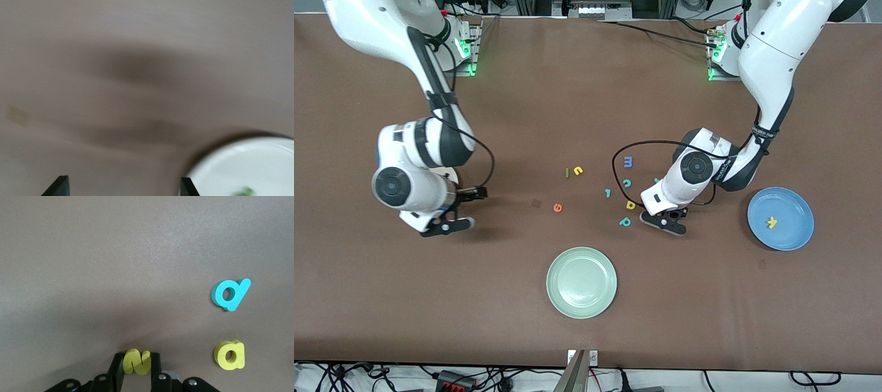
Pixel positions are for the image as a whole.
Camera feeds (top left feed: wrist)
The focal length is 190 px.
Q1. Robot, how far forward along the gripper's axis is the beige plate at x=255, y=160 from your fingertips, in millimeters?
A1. 81 mm

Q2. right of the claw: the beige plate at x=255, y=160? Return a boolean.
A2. true

